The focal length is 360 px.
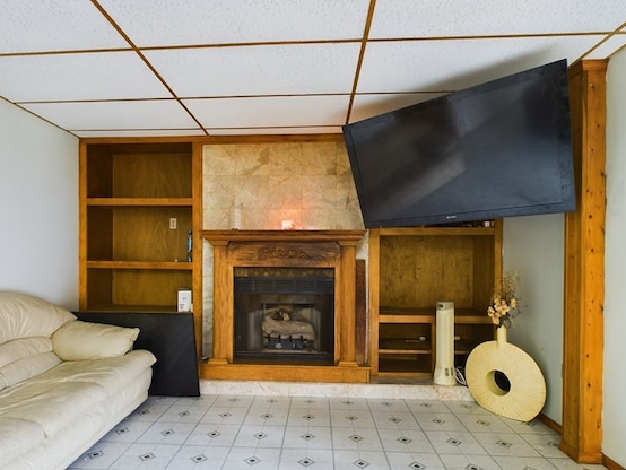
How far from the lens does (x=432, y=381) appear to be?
3340 mm

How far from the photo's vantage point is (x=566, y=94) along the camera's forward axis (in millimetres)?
1959

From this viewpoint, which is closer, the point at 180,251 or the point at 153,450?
the point at 153,450

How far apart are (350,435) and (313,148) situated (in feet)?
8.25

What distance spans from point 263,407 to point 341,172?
2.24m

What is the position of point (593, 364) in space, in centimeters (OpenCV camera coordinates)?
(167, 78, 223)

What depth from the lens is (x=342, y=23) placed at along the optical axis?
179 cm

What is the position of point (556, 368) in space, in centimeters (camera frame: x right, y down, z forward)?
(173, 96, 265)

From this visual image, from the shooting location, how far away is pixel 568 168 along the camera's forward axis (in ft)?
6.70

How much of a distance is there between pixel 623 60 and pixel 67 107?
371cm

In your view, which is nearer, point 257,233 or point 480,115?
point 480,115

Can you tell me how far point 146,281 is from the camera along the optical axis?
13.0ft

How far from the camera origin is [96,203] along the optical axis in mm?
3541

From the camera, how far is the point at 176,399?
3070 mm

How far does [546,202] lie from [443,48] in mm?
1032

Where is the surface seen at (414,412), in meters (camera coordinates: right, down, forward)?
(0.81, 1.43, 2.92)

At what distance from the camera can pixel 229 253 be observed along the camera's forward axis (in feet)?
11.0

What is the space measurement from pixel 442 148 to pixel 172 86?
71.6 inches

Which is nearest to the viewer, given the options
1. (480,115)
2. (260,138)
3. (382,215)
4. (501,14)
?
(501,14)

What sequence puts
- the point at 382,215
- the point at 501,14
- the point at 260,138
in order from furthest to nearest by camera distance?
the point at 260,138
the point at 382,215
the point at 501,14

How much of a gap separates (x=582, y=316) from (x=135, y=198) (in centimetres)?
387

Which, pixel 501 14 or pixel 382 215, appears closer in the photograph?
pixel 501 14

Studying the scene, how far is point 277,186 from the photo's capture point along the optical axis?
361 centimetres
